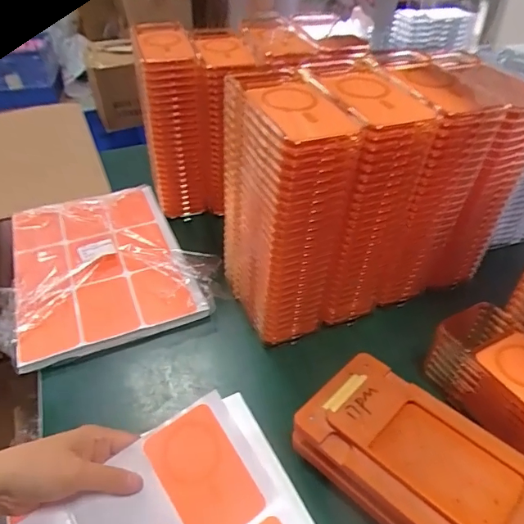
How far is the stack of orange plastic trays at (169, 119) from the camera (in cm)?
74.0
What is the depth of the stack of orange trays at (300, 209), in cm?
52.8
